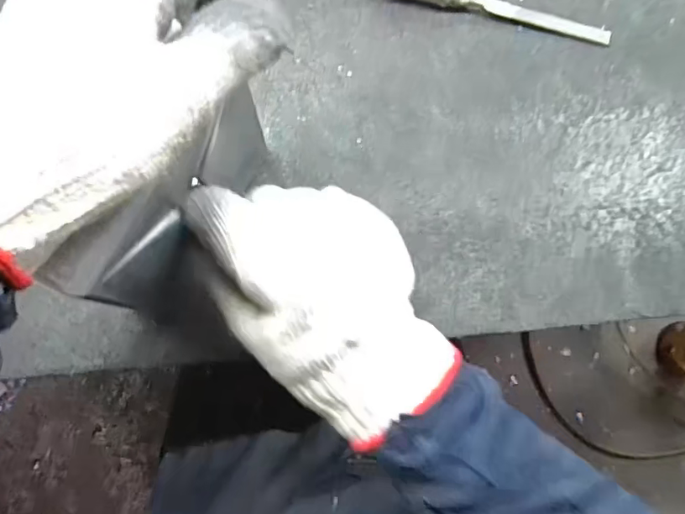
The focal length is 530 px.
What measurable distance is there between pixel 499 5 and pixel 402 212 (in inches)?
6.48

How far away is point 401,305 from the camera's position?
0.915 ft

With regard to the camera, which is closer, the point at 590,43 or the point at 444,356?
the point at 444,356

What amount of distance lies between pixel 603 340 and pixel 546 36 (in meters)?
0.968

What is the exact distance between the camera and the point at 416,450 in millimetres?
253

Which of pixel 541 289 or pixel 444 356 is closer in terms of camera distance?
pixel 444 356

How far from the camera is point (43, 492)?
0.986 meters

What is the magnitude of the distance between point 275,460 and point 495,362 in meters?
0.817

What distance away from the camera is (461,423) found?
26.1 cm

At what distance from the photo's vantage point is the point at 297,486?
0.416 meters

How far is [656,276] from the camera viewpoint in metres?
0.383

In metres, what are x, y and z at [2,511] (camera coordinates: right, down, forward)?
(-0.656, 0.491, 0.968)

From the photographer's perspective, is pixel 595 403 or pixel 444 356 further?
pixel 595 403

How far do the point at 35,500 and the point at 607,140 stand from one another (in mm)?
1132

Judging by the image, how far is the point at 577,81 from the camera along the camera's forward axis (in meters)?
0.390

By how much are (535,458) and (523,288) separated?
0.129 meters

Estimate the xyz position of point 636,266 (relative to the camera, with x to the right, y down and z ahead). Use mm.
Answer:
(200, 7, 380)

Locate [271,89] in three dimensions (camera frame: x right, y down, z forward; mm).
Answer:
(-49, -115, 360)

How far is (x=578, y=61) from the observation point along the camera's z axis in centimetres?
39.2

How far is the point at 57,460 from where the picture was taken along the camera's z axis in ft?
3.263

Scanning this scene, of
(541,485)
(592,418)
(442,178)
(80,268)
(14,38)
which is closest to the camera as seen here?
(14,38)

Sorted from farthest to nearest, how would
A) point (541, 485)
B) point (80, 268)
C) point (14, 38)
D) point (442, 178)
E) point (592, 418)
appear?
point (592, 418)
point (442, 178)
point (541, 485)
point (80, 268)
point (14, 38)

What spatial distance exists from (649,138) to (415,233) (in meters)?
0.183
